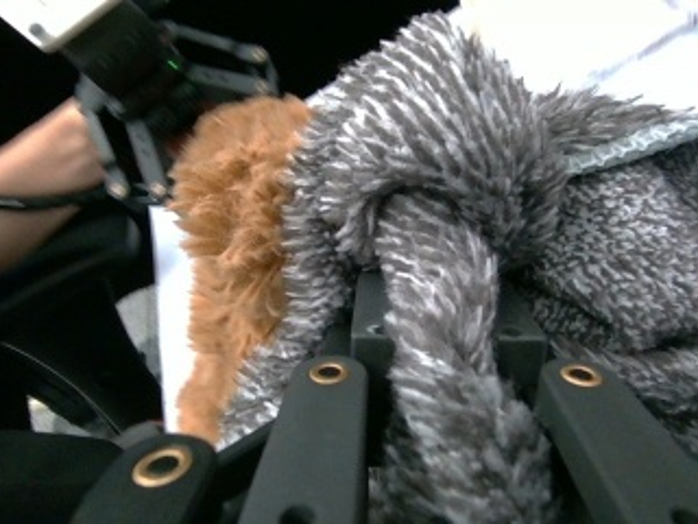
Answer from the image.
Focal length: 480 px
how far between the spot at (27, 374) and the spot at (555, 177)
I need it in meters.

The distance is about 1.469 m.

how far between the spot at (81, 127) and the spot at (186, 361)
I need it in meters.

The distance is about 0.240 m.

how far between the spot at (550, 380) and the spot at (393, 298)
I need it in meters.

The distance is about 0.027 m.

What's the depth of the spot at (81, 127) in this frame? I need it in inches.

The camera is 16.7 in from the spot at (81, 127).

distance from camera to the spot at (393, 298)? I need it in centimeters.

About 8.0 cm from the camera.

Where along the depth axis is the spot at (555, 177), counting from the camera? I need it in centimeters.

About 8.4 cm from the camera.

